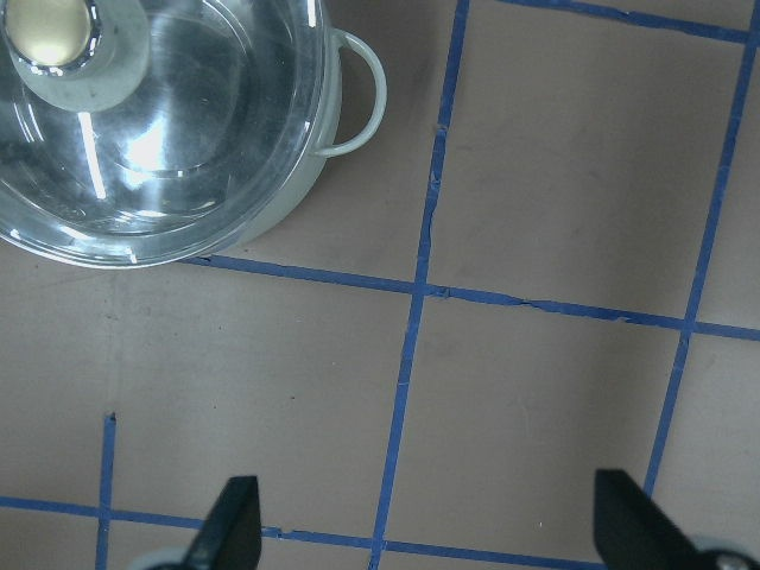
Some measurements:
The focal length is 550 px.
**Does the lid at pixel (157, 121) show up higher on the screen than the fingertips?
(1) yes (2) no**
1

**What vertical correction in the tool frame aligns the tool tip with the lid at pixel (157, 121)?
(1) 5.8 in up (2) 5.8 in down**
1

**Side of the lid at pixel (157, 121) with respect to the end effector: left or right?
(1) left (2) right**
1

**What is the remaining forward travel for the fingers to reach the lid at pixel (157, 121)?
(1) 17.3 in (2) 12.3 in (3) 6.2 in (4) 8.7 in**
4

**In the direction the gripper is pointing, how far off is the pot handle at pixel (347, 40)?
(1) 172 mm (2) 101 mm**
1

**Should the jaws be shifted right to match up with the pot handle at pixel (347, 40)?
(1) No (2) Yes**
1

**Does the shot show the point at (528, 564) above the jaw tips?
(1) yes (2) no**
2

